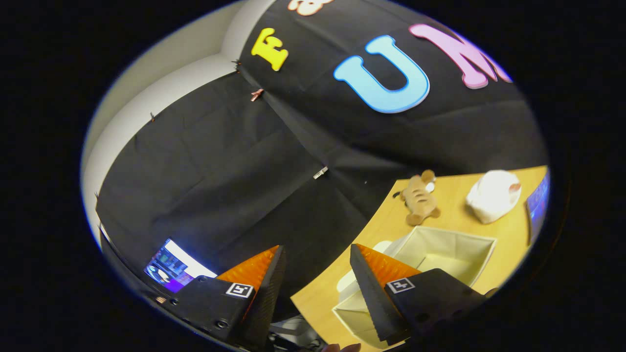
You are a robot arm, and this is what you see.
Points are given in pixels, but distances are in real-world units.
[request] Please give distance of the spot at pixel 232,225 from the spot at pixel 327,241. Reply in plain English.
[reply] Approximately 55.1 cm.
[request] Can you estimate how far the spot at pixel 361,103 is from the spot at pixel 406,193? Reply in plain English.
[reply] Straight line: 45.5 cm.
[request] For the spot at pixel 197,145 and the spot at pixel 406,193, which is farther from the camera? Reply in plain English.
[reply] That would be the spot at pixel 197,145.
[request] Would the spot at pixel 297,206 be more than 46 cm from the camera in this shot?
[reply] Yes
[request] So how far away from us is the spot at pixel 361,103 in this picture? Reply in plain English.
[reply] Roughly 57.0 cm from the viewpoint.
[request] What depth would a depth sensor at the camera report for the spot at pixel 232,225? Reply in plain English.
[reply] Close to 71.5 cm.
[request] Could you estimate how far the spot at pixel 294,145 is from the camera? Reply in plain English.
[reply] I'd estimate 92.9 cm.
